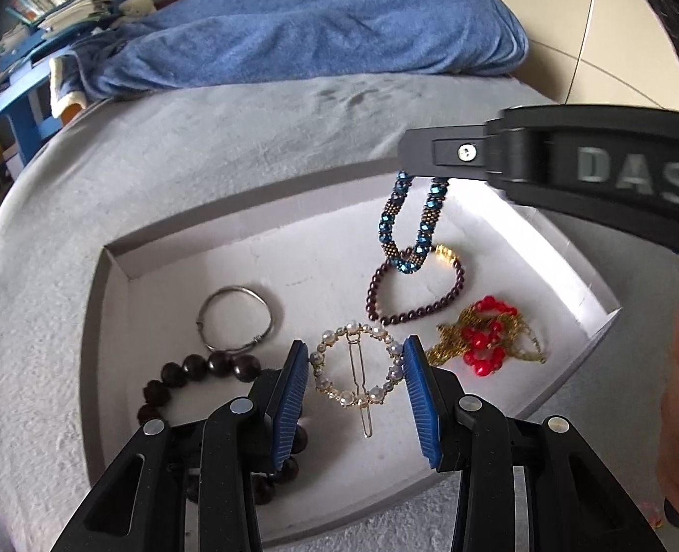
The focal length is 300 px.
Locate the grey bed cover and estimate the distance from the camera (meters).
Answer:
(209, 155), 0.307 meters

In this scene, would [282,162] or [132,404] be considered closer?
[132,404]

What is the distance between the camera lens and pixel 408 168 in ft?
0.367

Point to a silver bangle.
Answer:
[235, 311]

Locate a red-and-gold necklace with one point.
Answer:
(487, 336)

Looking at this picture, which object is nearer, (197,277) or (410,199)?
(197,277)

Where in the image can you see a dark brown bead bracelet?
[200,371]

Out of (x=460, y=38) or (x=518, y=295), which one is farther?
(x=460, y=38)

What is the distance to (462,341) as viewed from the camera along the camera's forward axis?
0.508 ft

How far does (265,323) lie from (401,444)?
9.8cm

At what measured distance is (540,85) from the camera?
1.051 metres

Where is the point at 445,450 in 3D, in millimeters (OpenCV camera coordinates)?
(26, 44, 63)

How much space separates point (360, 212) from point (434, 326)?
106mm

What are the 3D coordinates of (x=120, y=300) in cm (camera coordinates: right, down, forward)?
(-15.0, 1.7, 16.8)

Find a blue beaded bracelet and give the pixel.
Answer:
[409, 223]

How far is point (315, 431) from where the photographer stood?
129 millimetres

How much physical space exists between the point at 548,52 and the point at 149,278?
1.732 metres

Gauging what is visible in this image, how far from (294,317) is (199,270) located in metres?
0.079

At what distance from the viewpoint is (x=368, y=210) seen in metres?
0.230

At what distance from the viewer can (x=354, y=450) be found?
0.123 meters

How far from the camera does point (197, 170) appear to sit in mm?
286

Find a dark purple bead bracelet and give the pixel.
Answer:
[418, 295]

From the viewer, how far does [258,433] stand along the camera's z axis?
2.79 inches
